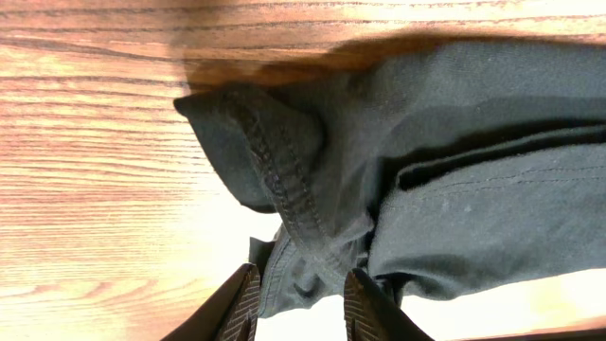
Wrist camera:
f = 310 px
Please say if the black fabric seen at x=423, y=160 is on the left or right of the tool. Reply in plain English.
Right, that's it.
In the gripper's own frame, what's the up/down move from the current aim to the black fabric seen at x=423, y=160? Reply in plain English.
Jog 15 mm up.
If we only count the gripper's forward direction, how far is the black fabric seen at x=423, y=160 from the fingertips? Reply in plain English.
Close to 58 mm.
